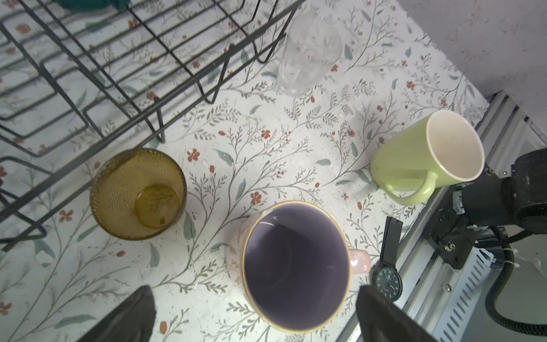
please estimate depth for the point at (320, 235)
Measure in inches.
Around 8.0 in
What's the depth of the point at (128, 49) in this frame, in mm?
Around 278 mm
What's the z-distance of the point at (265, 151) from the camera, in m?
Around 0.295 m
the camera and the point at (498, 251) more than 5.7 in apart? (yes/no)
Yes
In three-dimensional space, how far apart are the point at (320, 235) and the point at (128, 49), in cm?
Around 32.2 cm
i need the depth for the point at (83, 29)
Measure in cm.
Around 26.8 cm
